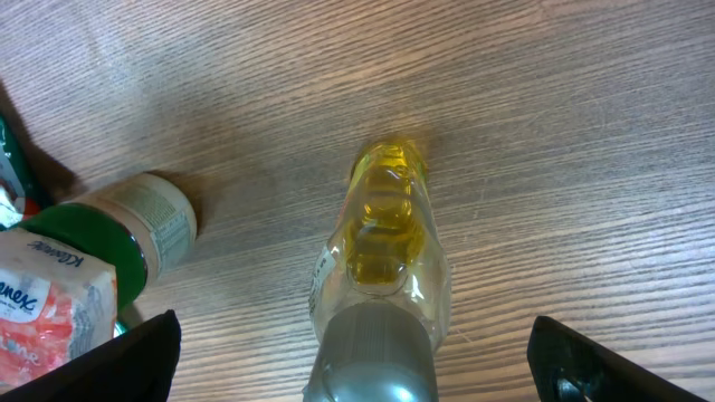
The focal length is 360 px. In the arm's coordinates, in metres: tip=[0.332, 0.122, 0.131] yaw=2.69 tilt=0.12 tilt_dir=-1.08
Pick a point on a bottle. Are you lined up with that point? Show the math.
Bottle: at (378, 302)
Spot straight below the gripper: (352, 333)
Gap right in the picture ≈ 0.006 m
Gap up in the picture ≈ 0.008 m
Picture right, in the arm's axes = (cos(yaw), sin(yaw)) = (cos(2.69), sin(2.69)) = (-0.900, 0.436)
Picture up, in the arm's axes = (-sin(yaw), cos(yaw)) = (-0.436, -0.900)
Move = gap right × picture right + gap up × picture up = 0.006 × (-0.900, 0.436) + 0.008 × (-0.436, -0.900) = (-0.009, -0.005) m
Goal = tip + move = (0.332, 0.122) + (-0.009, -0.005) = (0.323, 0.117) m
Distance to move = √((-0.009)² + (-0.005)²) = 0.010 m
Lined up (within 0.02 m)? 0.010 < 0.02, so yes
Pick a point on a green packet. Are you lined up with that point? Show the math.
Green packet: at (26, 199)
Spot straight below the gripper: (352, 333)
Gap right in the picture ≈ -0.230 m
Gap up in the picture ≈ -0.016 m (as if seen from straight overhead; perspective puts the point's pixel above the landing spot)
Picture right, in the arm's axes = (cos(yaw), sin(yaw)) = (cos(2.69), sin(2.69)) = (-0.900, 0.436)
Picture up, in the arm's axes = (-sin(yaw), cos(yaw)) = (-0.436, -0.900)
Move = gap right × picture right + gap up × picture up = -0.230 × (-0.900, 0.436) + (-0.016) × (-0.436, -0.900) = (0.214, -0.086) m
Goal = tip + move = (0.332, 0.122) + (0.214, -0.086) = (0.546, 0.036) m
Distance to move = √(0.214² + (-0.086)²) = 0.231 m
Lined up (within 0.02 m)? 0.231 ≥ 0.02, so no
